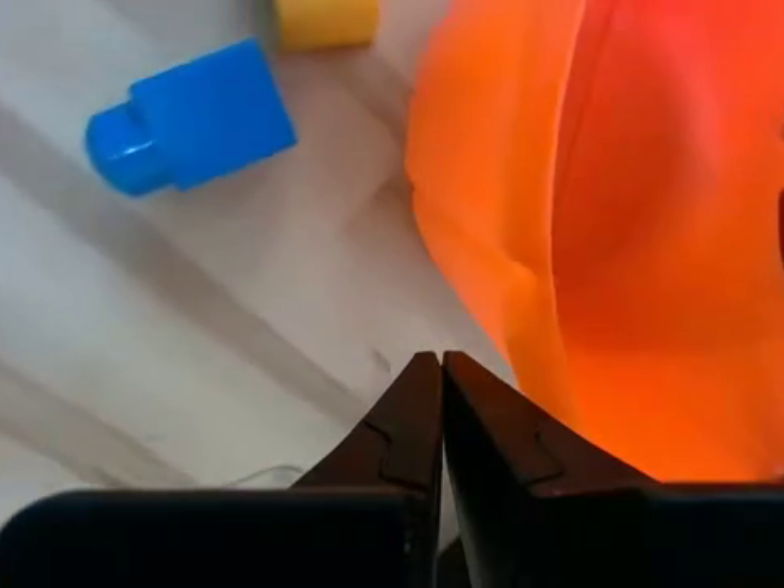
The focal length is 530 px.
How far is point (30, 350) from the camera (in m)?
0.190
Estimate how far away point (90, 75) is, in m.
0.169
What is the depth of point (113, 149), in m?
0.152
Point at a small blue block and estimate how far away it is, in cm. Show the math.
Location: (201, 123)
Edges: (94, 163), (277, 89)
Span in the image = √((277 − 94)² + (163 − 89)²) = 197 px
Actual span ≈ 5.7 cm
Depth = focal length × actual span ÷ span in the image = 530 × 5.7 ÷ 197 = 15.3 cm
